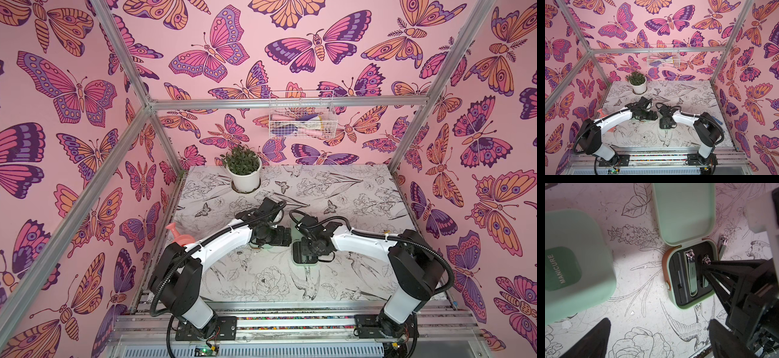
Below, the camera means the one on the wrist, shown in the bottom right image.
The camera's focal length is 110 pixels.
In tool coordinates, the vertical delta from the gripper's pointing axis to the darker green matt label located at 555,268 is 30 millimeters up.
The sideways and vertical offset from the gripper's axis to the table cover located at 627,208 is 48 millimeters to the left and 81 millimeters up.
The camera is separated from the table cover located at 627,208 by 160 millimeters.
